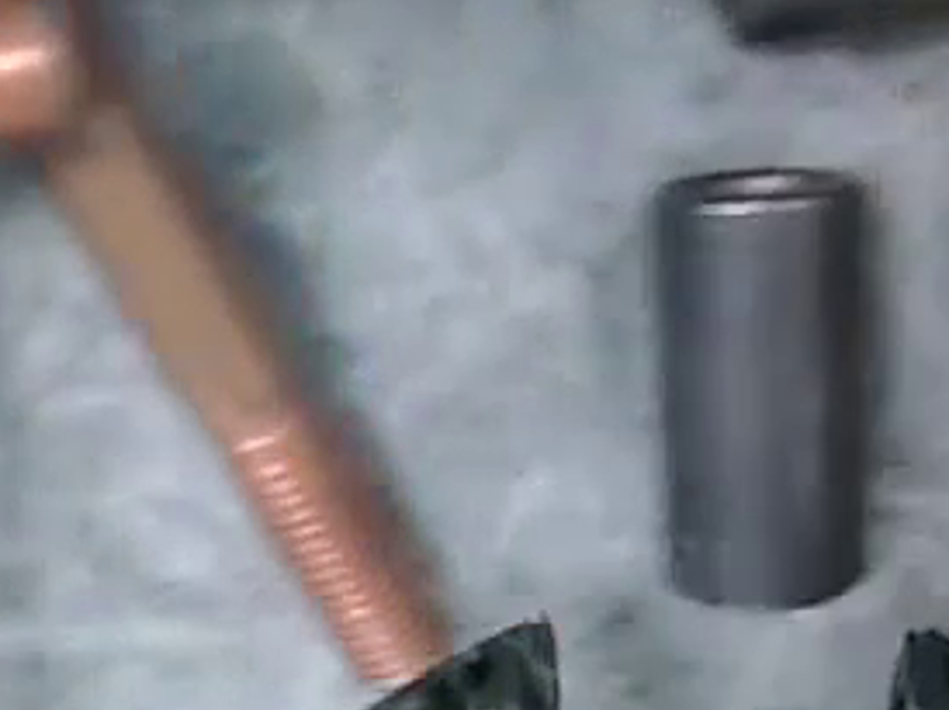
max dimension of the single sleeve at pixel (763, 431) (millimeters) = 38
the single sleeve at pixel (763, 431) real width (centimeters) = 1.9
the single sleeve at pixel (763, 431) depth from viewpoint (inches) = 5.3
